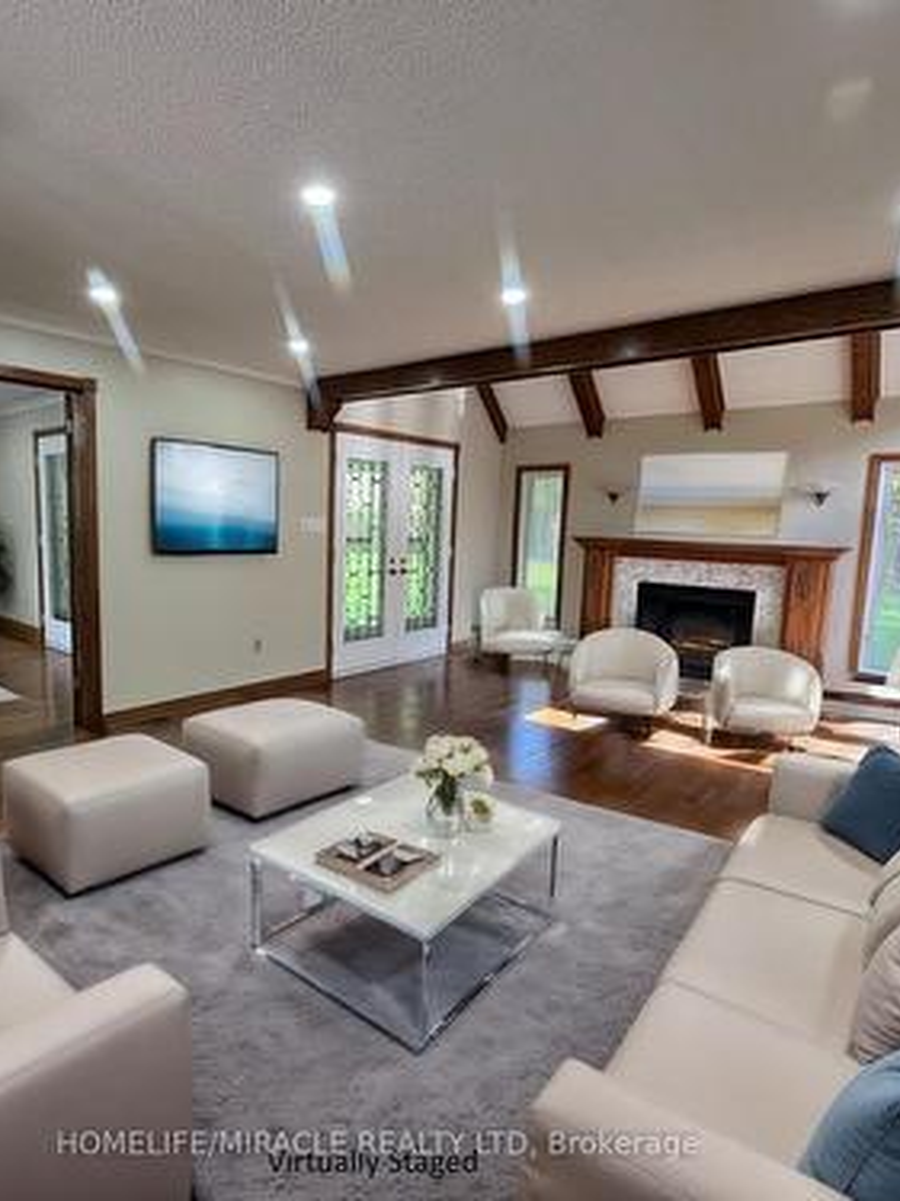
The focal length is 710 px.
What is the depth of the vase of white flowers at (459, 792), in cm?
249.0
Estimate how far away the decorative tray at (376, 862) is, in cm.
228.3
